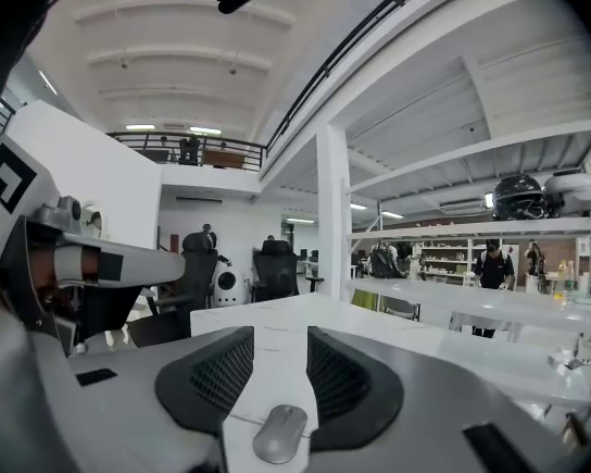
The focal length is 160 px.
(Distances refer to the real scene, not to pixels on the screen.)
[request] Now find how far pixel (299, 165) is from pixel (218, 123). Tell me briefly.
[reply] Around 5.15 meters.
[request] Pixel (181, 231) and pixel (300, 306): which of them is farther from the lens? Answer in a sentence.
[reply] Pixel (181, 231) is deeper.
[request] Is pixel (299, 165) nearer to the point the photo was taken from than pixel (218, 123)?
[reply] Yes.
